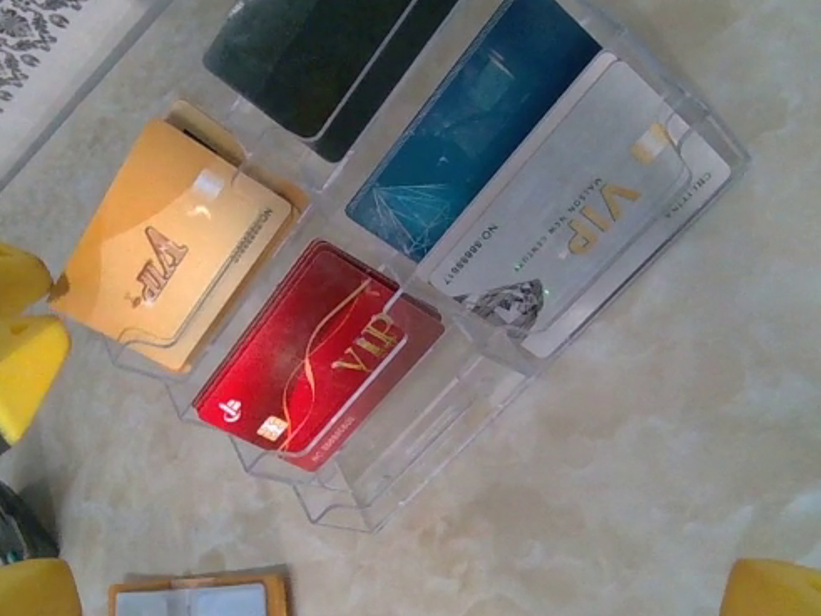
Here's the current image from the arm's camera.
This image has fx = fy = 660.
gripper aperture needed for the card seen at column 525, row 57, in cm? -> 2.9 cm.
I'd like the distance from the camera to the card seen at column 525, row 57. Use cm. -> 18.8 cm.
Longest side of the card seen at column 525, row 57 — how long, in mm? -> 85 mm.
